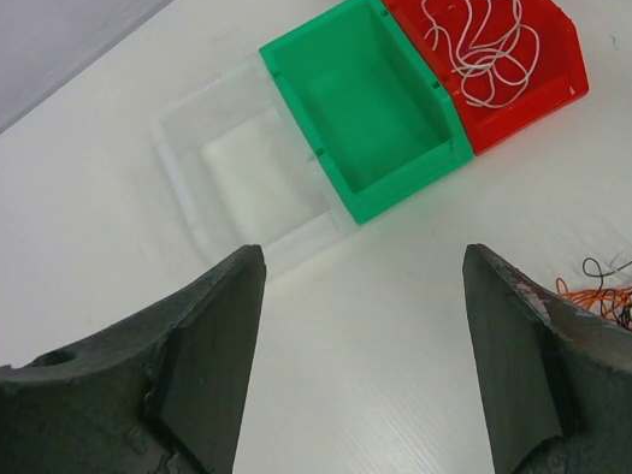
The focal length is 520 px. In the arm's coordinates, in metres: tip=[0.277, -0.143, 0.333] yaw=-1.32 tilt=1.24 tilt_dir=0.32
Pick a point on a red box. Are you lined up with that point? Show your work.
Red box: at (557, 88)
Where the gripper would land if lowered vertically: (439, 335)
Offset right in the picture ≈ 0.119 m
Offset up in the picture ≈ 0.206 m
Picture right, in the arm's axes = (cos(yaw), sin(yaw)) = (cos(-1.32), sin(-1.32)) = (0.248, -0.969)
Picture up, in the arm's axes = (-sin(yaw), cos(yaw)) = (0.969, 0.248)
Move = offset right × picture right + offset up × picture up = 0.119 × (0.248, -0.969) + 0.206 × (0.969, 0.248) = (0.229, -0.064) m
Target = tip + move = (0.277, -0.143) + (0.229, -0.064) = (0.506, -0.207) m
Length of the move = √(0.229² + (-0.064)²) = 0.238 m
Lined up (within 0.02 m)? 0.238 ≥ 0.02, so no
